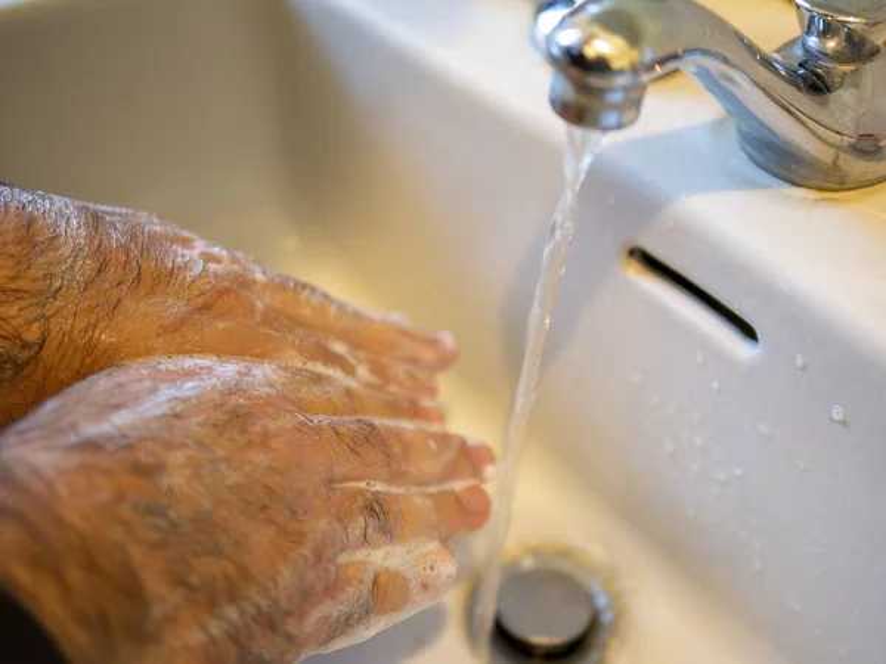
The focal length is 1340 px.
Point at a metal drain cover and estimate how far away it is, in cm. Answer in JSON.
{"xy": [545, 611], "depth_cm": 49.6}
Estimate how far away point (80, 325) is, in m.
0.451
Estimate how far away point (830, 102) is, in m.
0.428
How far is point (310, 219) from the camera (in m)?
0.608
